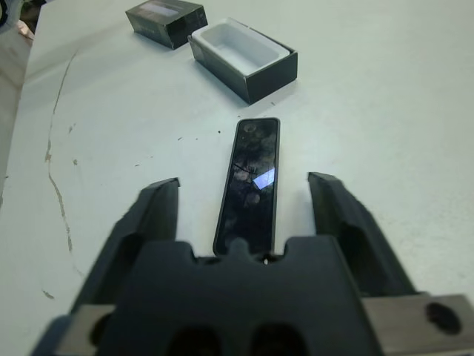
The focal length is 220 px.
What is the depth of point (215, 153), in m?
0.151
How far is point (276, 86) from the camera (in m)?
0.174
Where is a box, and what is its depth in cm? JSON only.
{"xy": [262, 68], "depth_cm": 16.0}
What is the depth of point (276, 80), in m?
0.171
